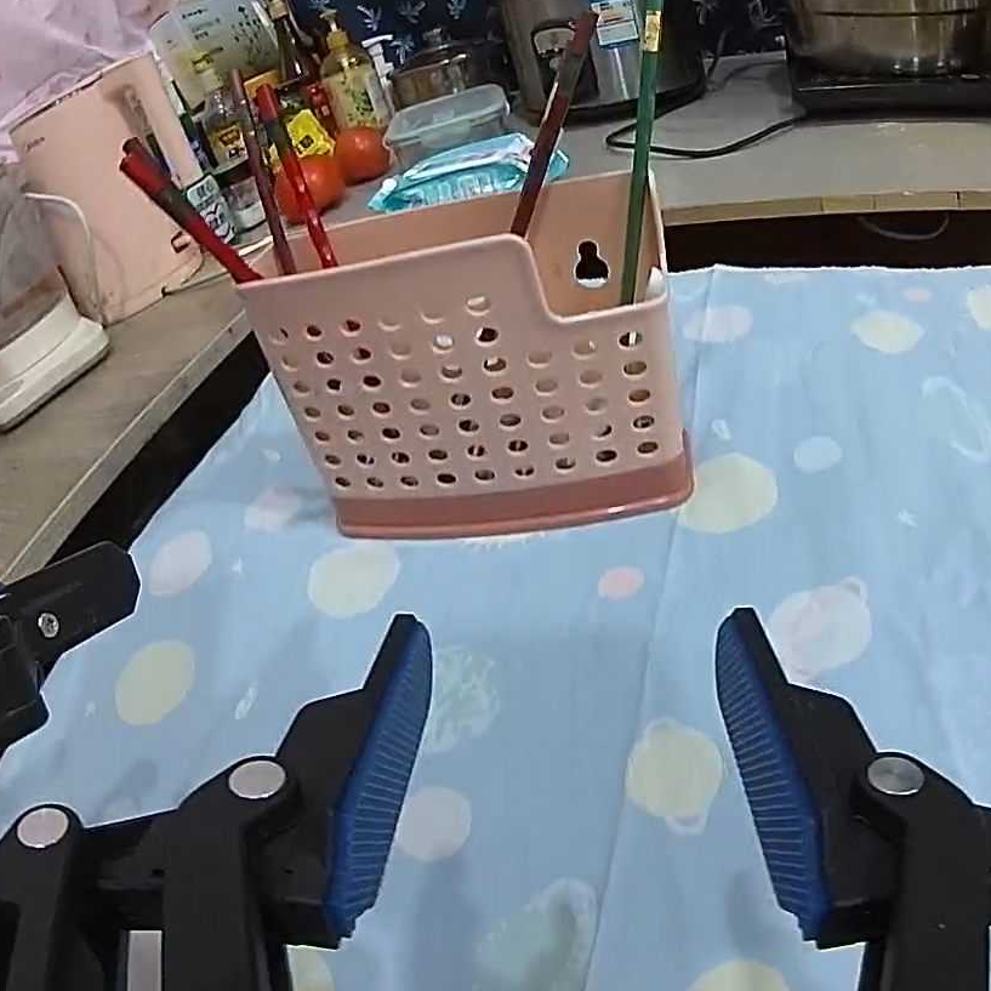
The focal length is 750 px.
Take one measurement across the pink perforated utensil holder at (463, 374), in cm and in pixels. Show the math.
True size ~ 15.8 cm
Opposite edges: (441, 206), (500, 533)
Size in pixels = sqrt((500 - 441)**2 + (533 - 206)**2) = 332 px
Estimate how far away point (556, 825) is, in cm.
23.8
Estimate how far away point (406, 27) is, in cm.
112.3
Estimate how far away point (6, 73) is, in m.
0.622
